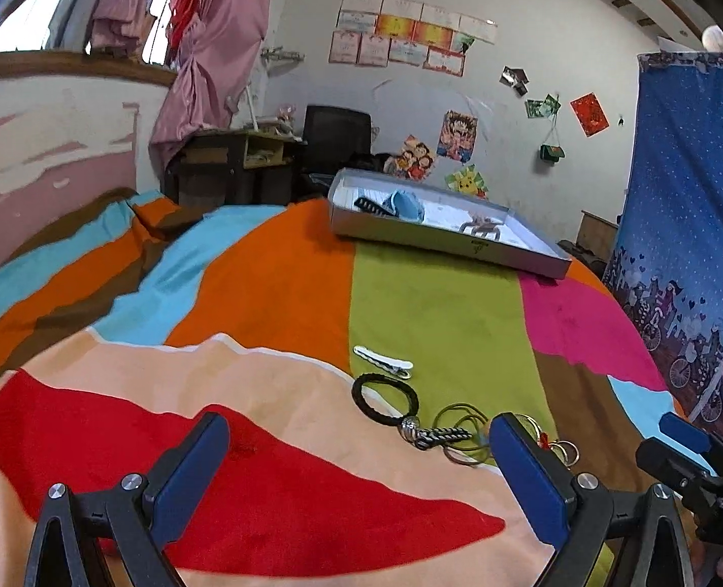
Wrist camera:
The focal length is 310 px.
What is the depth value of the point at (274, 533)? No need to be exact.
118 mm.
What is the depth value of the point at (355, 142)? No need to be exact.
1955 mm.
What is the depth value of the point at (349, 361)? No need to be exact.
265 mm.
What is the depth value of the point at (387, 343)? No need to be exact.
301 mm.
